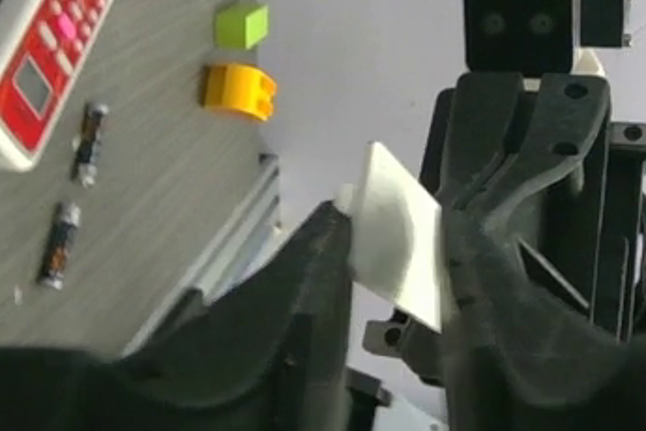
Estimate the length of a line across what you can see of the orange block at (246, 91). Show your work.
Physical size ≈ 4.8 cm
Edge pixels: (207, 83), (273, 97)
Size in pixels = √((273 − 207)² + (97 − 83)²) = 67 px
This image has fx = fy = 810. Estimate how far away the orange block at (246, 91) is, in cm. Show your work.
Depth = focal length × physical size ÷ size in pixels = 810 × 4.8 ÷ 67 = 58.0 cm
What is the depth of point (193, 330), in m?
0.086
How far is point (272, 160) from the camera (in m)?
0.771
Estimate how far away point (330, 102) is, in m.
0.744
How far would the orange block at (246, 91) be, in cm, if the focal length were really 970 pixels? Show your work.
Depth = focal length × physical size ÷ size in pixels = 970 × 4.8 ÷ 67 = 69.5 cm
